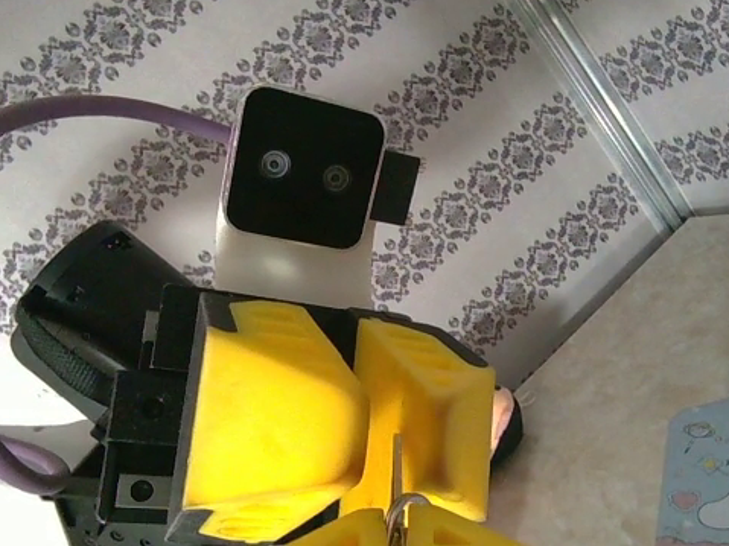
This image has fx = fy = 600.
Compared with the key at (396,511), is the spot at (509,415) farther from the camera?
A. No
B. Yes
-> B.
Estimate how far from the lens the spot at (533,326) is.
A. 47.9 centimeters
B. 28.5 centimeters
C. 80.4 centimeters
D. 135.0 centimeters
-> C.
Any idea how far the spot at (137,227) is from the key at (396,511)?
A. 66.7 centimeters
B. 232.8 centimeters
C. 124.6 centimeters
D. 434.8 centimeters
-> A.
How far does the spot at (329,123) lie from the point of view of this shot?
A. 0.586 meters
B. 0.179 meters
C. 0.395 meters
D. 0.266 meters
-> B.
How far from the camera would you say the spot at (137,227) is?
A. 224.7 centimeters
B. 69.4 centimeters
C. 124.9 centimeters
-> B.
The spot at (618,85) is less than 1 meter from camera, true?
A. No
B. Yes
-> B.
